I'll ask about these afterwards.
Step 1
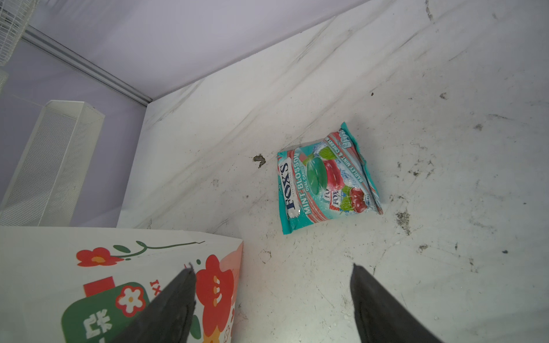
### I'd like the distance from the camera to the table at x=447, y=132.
About 263 millimeters from the camera.

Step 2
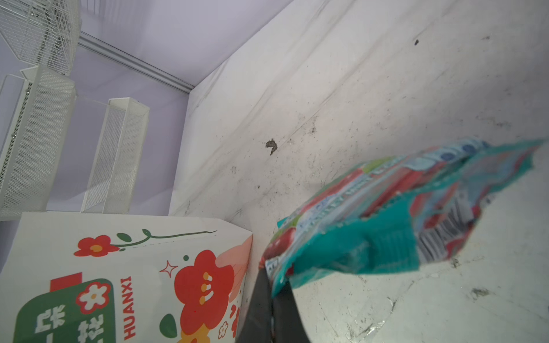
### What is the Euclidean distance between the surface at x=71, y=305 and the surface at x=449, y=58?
398 millimeters or so.

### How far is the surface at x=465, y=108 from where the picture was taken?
172 millimeters or so.

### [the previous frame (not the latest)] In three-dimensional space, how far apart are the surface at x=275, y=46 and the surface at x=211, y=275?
464 millimeters

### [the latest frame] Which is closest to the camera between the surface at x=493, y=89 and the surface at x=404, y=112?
Closer: the surface at x=493, y=89

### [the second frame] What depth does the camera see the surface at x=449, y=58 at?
Looks like 186 millimeters.

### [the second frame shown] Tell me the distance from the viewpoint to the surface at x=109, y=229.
The camera is 258 millimeters from the surface at x=109, y=229.

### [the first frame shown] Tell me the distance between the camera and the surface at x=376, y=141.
Close to 303 millimeters.

